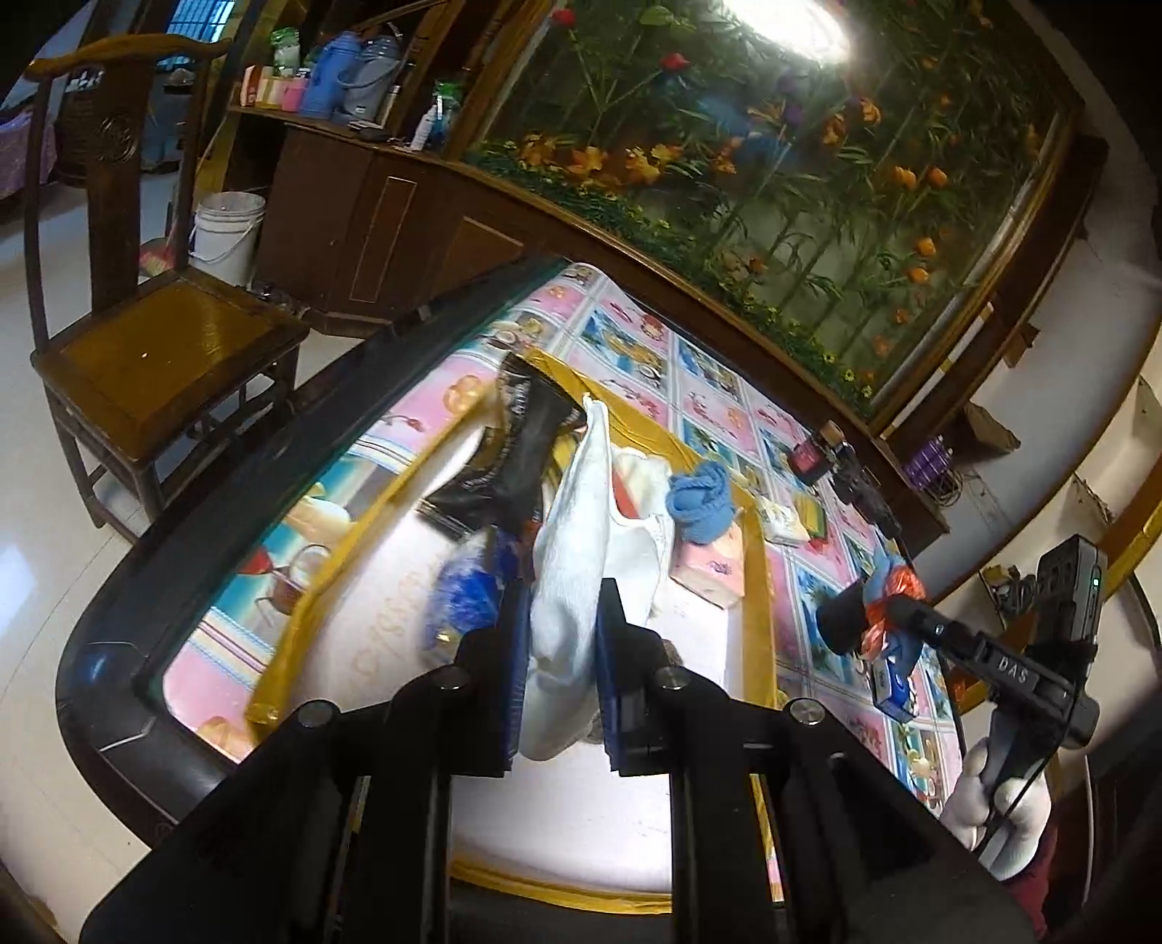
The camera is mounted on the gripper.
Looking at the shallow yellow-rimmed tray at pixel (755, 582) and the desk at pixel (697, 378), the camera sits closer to the shallow yellow-rimmed tray.
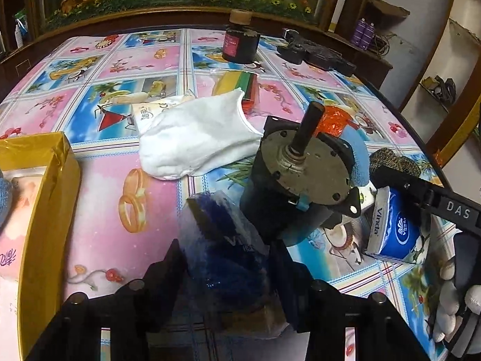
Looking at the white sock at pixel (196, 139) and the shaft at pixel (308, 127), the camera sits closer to the shaft.
